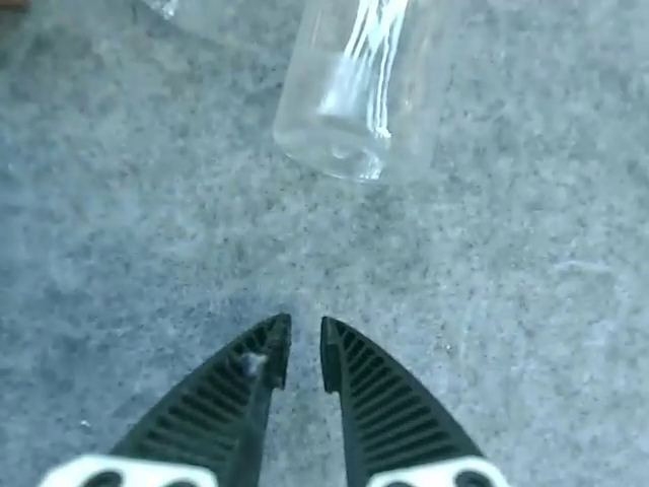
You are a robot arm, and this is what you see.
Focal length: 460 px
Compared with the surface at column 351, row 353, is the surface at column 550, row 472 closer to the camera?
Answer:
No.
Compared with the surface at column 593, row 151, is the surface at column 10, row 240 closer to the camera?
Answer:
Yes.
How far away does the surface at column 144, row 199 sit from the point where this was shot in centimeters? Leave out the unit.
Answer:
13.4
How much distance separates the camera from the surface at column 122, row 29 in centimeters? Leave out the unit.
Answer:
13.9
